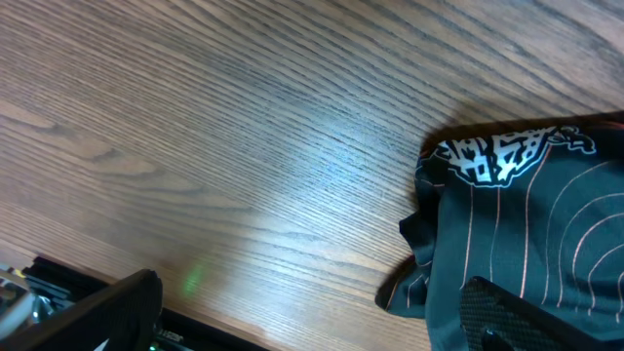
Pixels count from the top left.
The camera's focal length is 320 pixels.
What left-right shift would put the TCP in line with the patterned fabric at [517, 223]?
Probably 3.2 inches to the right.

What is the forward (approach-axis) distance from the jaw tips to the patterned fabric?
Close to 1.3 inches.

